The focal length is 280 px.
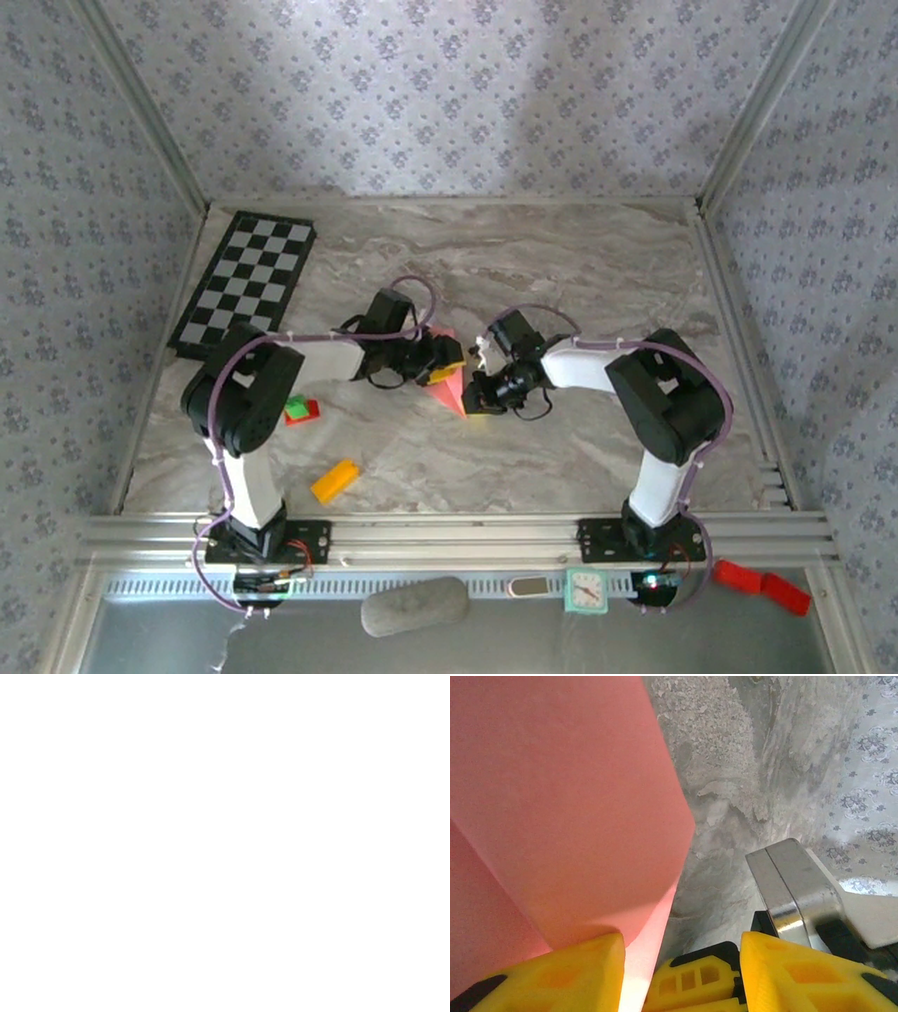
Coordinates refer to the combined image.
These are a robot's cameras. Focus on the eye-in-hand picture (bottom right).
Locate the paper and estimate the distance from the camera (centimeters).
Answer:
(563, 810), 6.5 centimeters

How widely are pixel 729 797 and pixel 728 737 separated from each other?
0.036 metres

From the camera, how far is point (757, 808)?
21.3 cm

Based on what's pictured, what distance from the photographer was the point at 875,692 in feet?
1.613

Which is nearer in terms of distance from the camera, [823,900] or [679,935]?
[823,900]

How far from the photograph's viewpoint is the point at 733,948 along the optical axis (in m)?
0.147

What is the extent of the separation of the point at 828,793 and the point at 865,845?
184mm

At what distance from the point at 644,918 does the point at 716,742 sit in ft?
0.308

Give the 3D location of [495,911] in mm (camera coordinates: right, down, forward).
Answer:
(-40, 15, 61)

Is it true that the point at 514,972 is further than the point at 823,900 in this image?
No

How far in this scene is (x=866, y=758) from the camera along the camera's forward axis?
52.0cm

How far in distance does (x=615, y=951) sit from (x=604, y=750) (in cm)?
5.8

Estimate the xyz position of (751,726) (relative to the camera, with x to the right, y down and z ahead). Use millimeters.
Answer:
(46, -72, 167)

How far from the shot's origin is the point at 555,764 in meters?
0.061

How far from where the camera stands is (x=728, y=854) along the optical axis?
19.3cm

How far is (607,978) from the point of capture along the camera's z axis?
2.89 inches

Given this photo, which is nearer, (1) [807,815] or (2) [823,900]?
(2) [823,900]

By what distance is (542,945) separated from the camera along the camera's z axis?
73 mm
